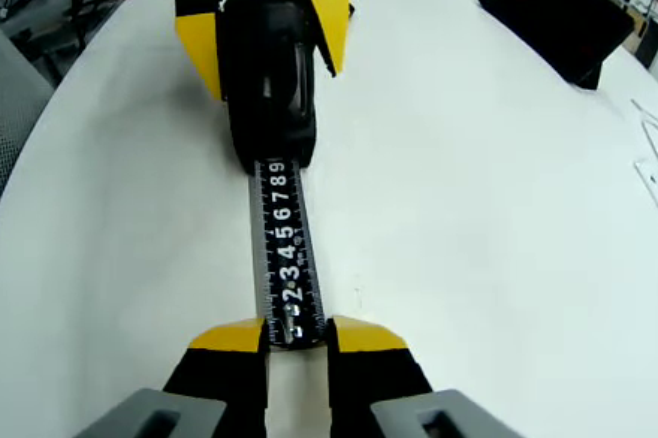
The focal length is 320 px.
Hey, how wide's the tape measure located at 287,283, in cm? It's about 2.4 cm across.
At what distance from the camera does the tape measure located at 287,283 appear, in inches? I'd say 5.0 in.
